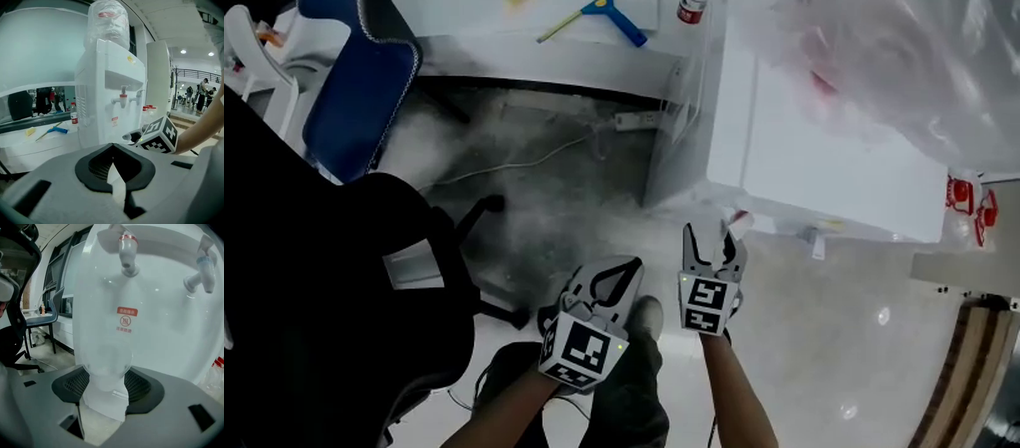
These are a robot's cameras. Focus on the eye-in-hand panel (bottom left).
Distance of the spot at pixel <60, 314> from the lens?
106.3 cm.
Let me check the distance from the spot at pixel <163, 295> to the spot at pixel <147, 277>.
3.8 cm.
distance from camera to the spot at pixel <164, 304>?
8.3 cm.
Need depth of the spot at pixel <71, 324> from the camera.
65.9 cm.
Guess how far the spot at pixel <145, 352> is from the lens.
11.3 cm.
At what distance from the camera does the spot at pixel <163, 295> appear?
7.9 cm.
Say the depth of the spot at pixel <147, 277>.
7.9 cm.
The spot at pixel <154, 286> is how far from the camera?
8.0 cm.
